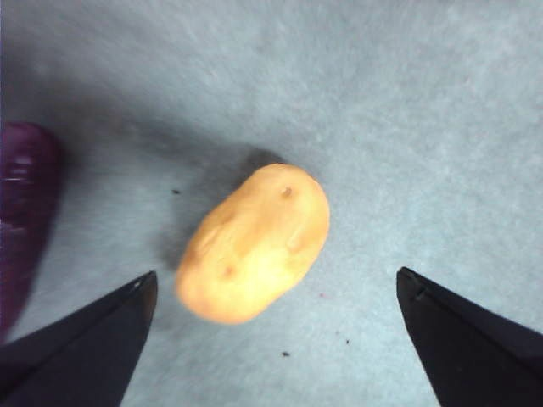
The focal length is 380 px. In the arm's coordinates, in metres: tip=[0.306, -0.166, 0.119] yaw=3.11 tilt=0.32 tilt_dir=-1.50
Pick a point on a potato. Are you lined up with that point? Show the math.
Potato: at (254, 241)
Going straight down, the gripper lands at: (281, 253)
Offset right in the image ≈ -0.013 m
Offset up in the image ≈ 0.007 m
Image right, in the arm's axes = (cos(yaw), sin(yaw)) = (cos(3.11), sin(3.11)) = (-1.000, 0.032)
Image up, in the arm's axes = (-sin(yaw), cos(yaw)) = (-0.032, -1.000)
Move = offset right × image right + offset up × image up = -0.013 × (-1.000, 0.032) + 0.007 × (-0.032, -1.000) = (0.013, -0.007) m
New position = tip + move = (0.306, -0.166) + (0.013, -0.007) = (0.319, -0.173) m
Length of the move = √(0.013² + (-0.007)²) = 0.015 m
Lined up (within 0.02 m)? 0.015 < 0.02, so yes
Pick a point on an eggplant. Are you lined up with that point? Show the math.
Eggplant: at (21, 203)
Going straight down, the gripper lands at: (281, 253)
Offset right in the image ≈ -0.138 m
Offset up in the image ≈ 0.025 m
Image right, in the arm's axes = (cos(yaw), sin(yaw)) = (cos(3.11), sin(3.11)) = (-1.000, 0.032)
Image up, in the arm's axes = (-sin(yaw), cos(yaw)) = (-0.032, -1.000)
Move = offset right × image right + offset up × image up = -0.138 × (-1.000, 0.032) + 0.025 × (-0.032, -1.000) = (0.137, -0.029) m
New position = tip + move = (0.306, -0.166) + (0.137, -0.029) = (0.443, -0.195) m
Length of the move = √(0.137² + (-0.029)²) = 0.140 m
Lined up (within 0.02 m)? 0.140 ≥ 0.02, so no
